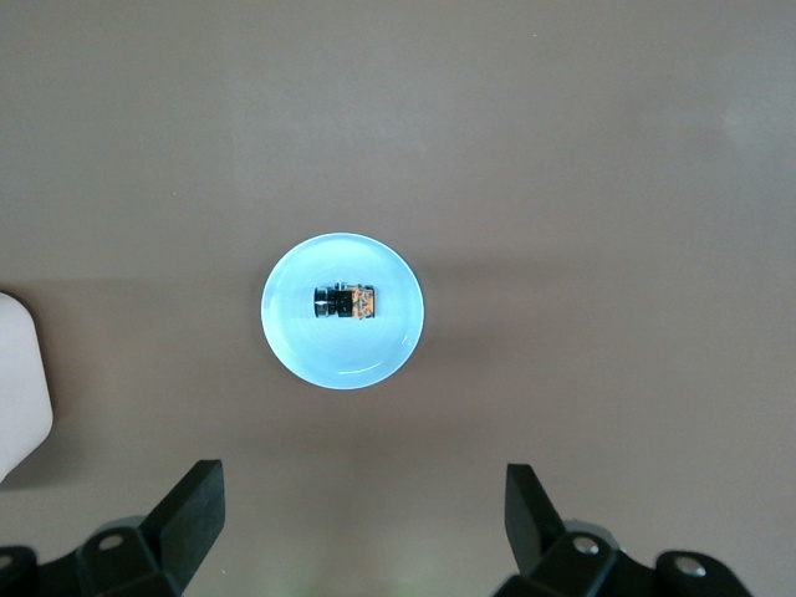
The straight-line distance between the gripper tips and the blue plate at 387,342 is 41cm.
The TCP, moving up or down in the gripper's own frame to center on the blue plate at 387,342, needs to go 4cm down.
